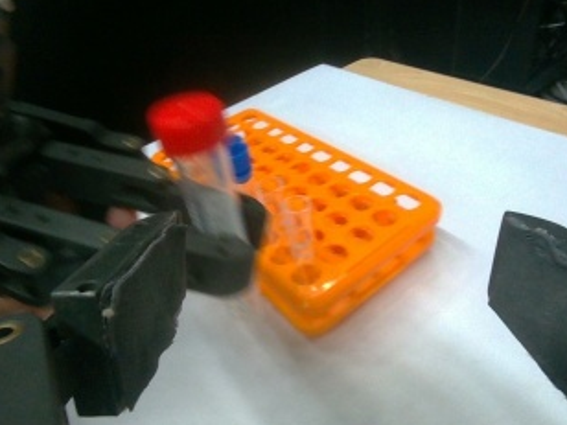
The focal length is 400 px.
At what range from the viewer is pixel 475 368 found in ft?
0.735

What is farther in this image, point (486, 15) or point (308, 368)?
point (486, 15)

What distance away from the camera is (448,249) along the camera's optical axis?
0.294 m

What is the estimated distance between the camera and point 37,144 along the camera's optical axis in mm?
162

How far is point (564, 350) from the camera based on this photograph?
72mm

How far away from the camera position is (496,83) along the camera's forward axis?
1.423m

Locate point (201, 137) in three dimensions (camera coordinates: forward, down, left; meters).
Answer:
(0.111, -0.021, 0.022)

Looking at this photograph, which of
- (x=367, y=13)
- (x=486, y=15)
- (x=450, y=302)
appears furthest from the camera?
(x=367, y=13)

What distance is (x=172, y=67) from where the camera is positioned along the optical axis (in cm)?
107.4

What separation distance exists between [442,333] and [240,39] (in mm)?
1167

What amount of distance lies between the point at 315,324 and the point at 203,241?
0.129 meters

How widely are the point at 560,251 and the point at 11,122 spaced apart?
19.2 centimetres

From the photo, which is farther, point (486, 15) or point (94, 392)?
point (486, 15)

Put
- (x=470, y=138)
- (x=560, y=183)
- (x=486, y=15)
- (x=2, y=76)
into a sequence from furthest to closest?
(x=486, y=15) → (x=470, y=138) → (x=560, y=183) → (x=2, y=76)

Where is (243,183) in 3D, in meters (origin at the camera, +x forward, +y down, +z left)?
(0.228, -0.017, 0.022)

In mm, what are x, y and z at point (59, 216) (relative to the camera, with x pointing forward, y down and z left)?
(133, 1, 73)

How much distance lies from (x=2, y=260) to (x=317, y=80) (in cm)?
50.8

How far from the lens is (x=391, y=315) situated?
0.261m

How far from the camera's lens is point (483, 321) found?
24.5 cm

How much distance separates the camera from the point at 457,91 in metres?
0.515

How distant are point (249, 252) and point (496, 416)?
0.169 meters

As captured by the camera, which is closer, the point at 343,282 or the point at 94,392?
the point at 94,392

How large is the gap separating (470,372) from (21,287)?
0.222 m
